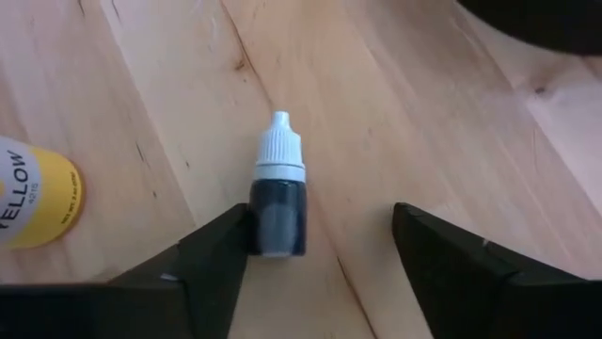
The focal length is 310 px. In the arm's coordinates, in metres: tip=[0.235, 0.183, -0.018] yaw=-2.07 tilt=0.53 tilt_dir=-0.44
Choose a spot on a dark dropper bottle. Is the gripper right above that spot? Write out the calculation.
Dark dropper bottle: at (277, 197)
Where the gripper would land: (329, 218)
Gap right in the image ≈ -0.016 m
Gap up in the image ≈ 0.006 m
Image right, in the arm's axes = (cos(yaw), sin(yaw)) = (cos(-2.07), sin(-2.07)) = (-0.479, -0.878)
Image up, in the arm's axes = (-sin(yaw), cos(yaw)) = (0.878, -0.479)
Move = gap right · image right + gap up · image up = -0.016 · (-0.479, -0.878) + 0.006 · (0.878, -0.479) = (0.013, 0.011) m
Target = tip + move = (0.235, 0.183) + (0.013, 0.011) = (0.248, 0.194) m
Distance to move = √(0.013² + 0.011²) = 0.017 m
Lined up (within 0.02 m)? 0.017 < 0.02, so yes
